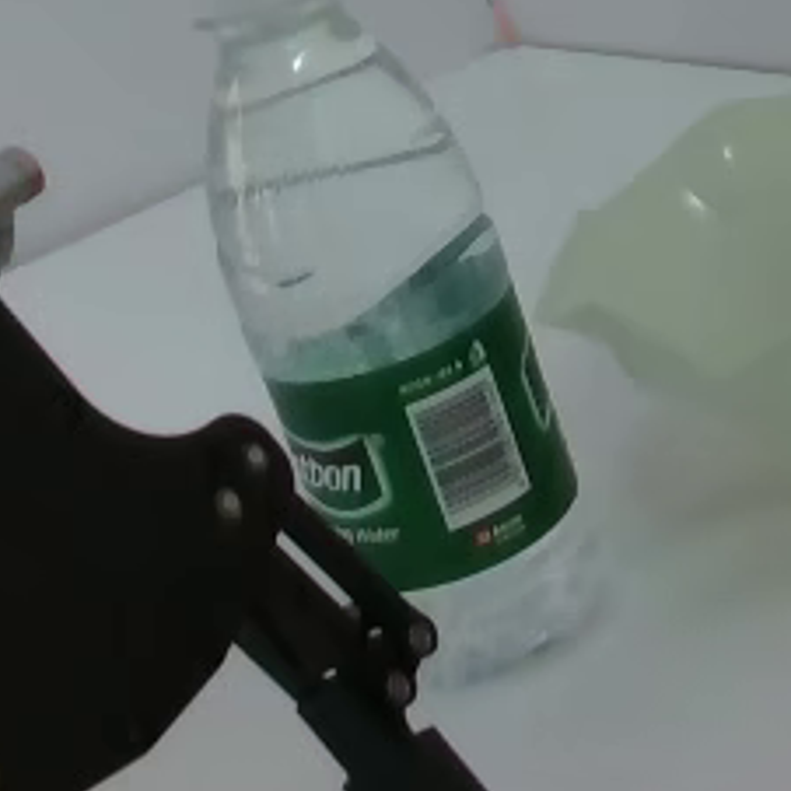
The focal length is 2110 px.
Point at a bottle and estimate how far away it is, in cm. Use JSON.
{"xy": [365, 264], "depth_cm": 44.8}
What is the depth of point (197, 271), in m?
0.82
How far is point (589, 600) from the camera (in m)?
0.49
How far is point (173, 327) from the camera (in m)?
0.76
